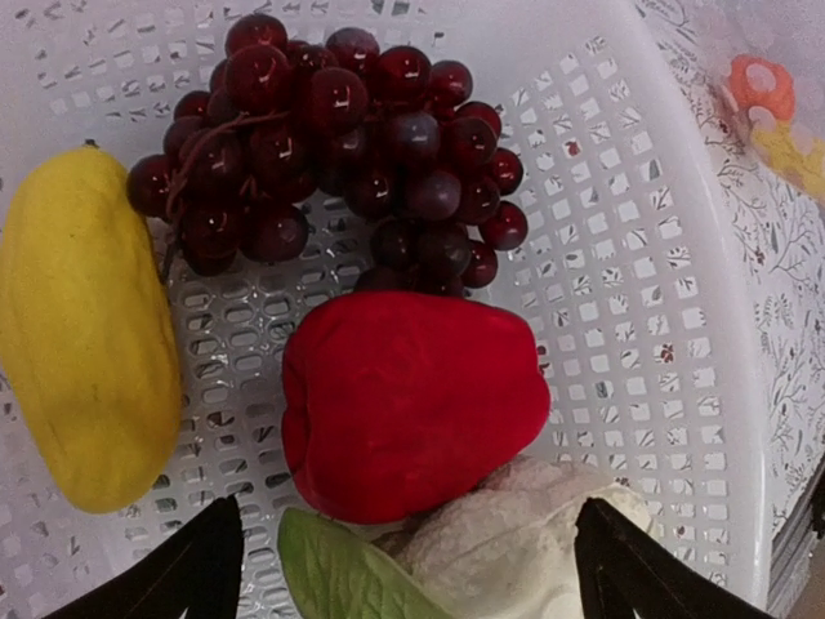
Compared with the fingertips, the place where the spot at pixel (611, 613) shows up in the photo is lower.
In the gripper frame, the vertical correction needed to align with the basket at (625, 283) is 0.031m up.
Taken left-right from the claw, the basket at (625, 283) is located 0.078m to the right.
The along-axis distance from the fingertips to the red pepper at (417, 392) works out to 0.030m.
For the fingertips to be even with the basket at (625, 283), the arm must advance 0.073m.
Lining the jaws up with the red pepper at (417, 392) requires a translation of 0.002m to the right and 0.017m up.
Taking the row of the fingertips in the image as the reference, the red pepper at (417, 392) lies above it.
